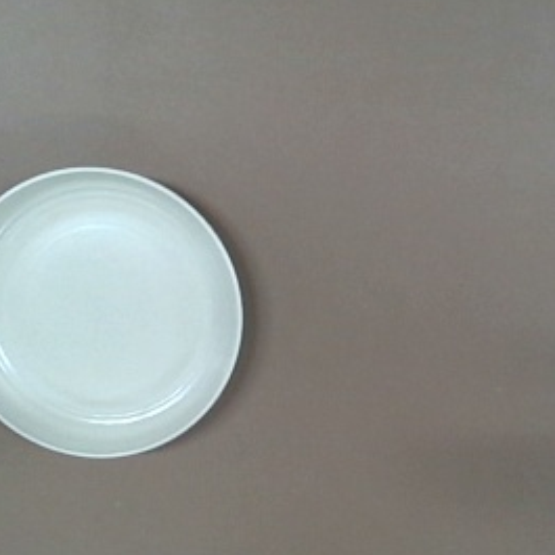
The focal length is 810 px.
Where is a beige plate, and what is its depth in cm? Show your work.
Position in the image: (97, 313)
Opposite edges: (95, 168), (95, 457)
Apparent span = 457 - 168 = 289 px
Physical span ~ 20.1 cm
Depth = focal length * physical span / apparent span = 810 * 20.1 / 289 = 56.3 cm
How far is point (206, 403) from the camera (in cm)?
55.7
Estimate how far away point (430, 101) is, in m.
0.536
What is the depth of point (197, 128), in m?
0.543
